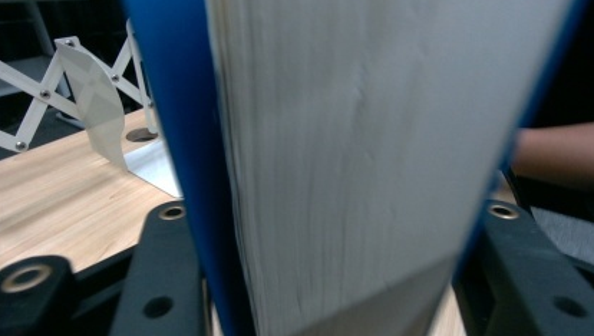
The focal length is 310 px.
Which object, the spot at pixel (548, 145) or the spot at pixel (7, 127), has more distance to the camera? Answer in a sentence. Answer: Of the spot at pixel (548, 145) and the spot at pixel (7, 127), the more remote from the camera is the spot at pixel (7, 127).
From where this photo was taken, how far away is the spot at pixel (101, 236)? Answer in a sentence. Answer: The spot at pixel (101, 236) is at a depth of 30.1 cm.
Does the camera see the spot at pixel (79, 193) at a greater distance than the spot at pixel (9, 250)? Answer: Yes.
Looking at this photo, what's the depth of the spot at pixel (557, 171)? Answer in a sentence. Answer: The z-distance from the camera to the spot at pixel (557, 171) is 33.1 cm.
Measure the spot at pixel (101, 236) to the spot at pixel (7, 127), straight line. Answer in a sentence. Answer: A straight line from the spot at pixel (101, 236) to the spot at pixel (7, 127) would be 208.9 cm long.
